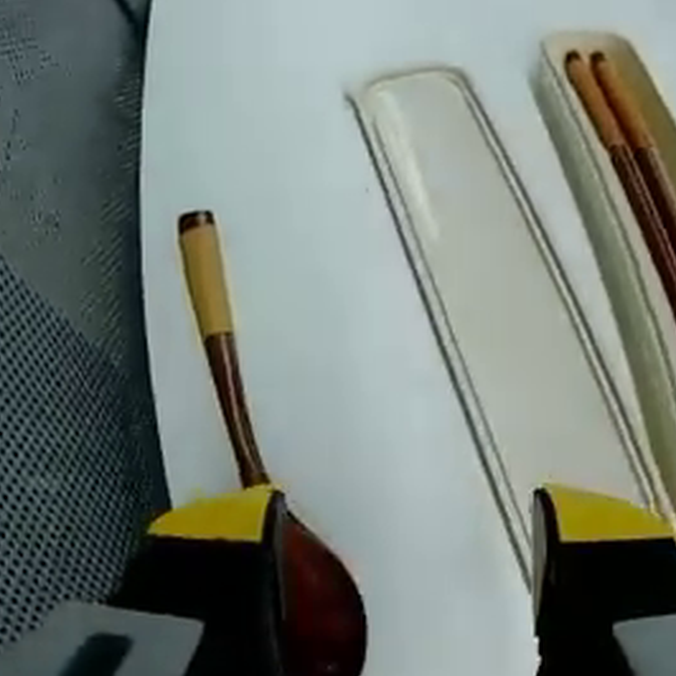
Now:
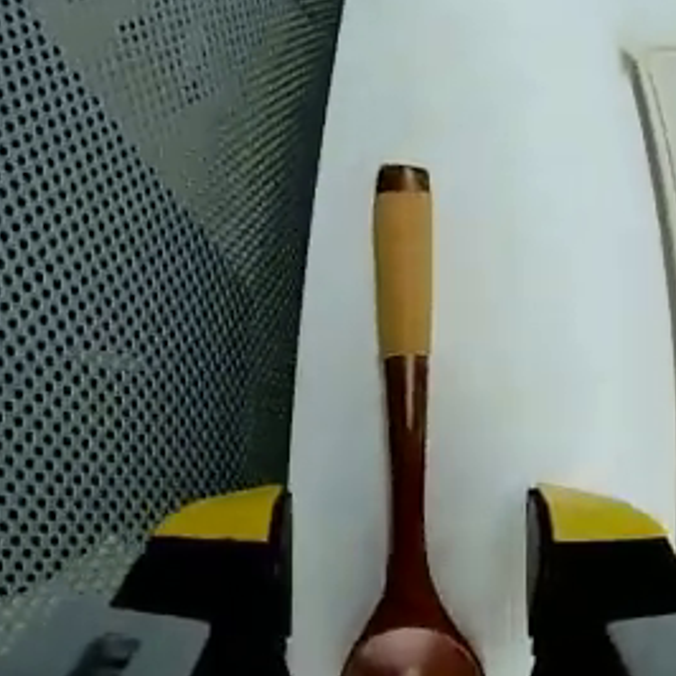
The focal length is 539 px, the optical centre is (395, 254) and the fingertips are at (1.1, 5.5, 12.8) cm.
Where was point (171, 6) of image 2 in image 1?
[20, 127]
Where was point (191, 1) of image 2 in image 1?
[33, 121]
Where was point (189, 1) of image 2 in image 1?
[31, 122]
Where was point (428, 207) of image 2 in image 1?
[215, 234]
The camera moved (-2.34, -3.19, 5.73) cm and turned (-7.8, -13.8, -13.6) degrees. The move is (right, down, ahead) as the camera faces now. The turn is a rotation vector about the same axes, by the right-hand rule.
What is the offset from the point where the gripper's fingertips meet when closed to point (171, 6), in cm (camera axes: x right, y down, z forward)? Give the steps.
Same point in image 1: (20, 127)
Lens distortion: too large to triangulate
Depth ≈ 14.2 cm
Right of the camera ≈ -6.9 cm
Down from the camera ≈ -7.6 cm
From the fingertips = (right, down, depth) - fingertips = (-6.9, -7.6, 14.2) - (1.1, 5.5, 12.8) = (-8.0, -13.1, 1.4) cm
If I closed now, would that point be between the fingertips? no
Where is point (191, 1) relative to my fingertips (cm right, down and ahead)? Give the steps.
Same point in image 1: (33, 121)
Lens distortion: too large to triangulate
Depth ≈ 14.8 cm
Right of the camera ≈ -6.4 cm
Down from the camera ≈ -8.0 cm
From the fingertips = (right, down, depth) - fingertips = (-6.4, -8.0, 14.8) - (1.1, 5.5, 12.8) = (-7.5, -13.5, 2.0) cm
If I closed now, would that point be between the fingertips? no
